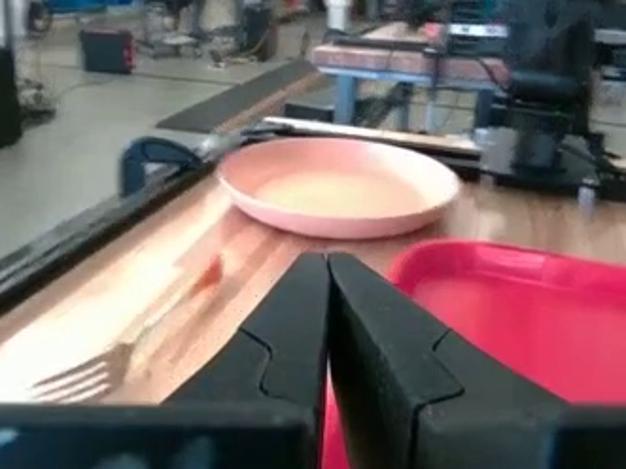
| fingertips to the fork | 312 mm |
